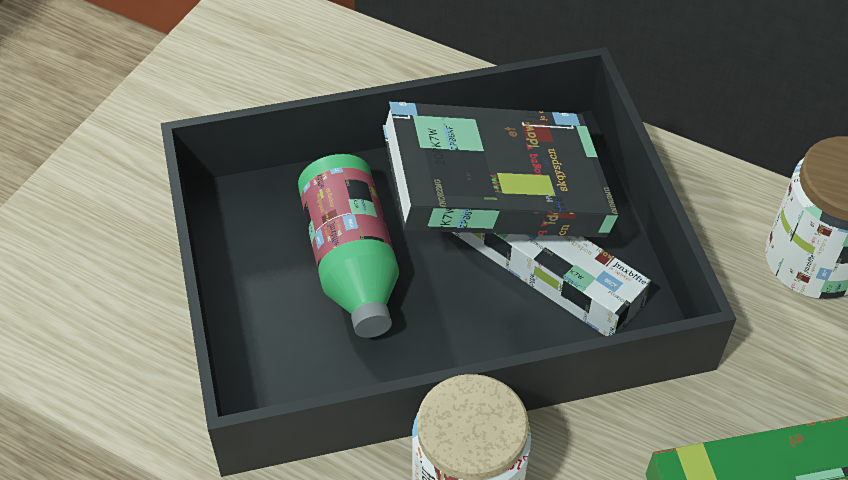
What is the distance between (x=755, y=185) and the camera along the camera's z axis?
1085 millimetres

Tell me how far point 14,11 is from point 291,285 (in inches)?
54.77

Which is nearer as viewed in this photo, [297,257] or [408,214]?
[408,214]

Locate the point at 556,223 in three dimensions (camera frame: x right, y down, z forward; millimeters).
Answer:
(105, -13, 951)

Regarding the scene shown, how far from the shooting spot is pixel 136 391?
0.952m

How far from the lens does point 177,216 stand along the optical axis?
96.3cm

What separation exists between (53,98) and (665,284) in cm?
134.9

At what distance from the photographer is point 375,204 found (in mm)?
998

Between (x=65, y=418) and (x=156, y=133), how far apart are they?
0.982 feet

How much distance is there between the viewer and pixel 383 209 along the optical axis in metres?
1.061

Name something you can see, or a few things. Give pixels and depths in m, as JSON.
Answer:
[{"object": "book", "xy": [496, 171], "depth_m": 0.957}]

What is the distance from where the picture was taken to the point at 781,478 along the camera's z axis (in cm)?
87.0

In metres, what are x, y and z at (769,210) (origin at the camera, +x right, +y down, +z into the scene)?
(0.306, -0.026, 1.068)

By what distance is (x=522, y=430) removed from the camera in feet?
2.654

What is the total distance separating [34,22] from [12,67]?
0.114m

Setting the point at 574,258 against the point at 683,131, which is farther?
the point at 683,131

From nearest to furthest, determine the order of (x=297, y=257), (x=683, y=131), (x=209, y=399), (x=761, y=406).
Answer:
(x=209, y=399), (x=761, y=406), (x=297, y=257), (x=683, y=131)

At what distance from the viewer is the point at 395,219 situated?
3.459 feet
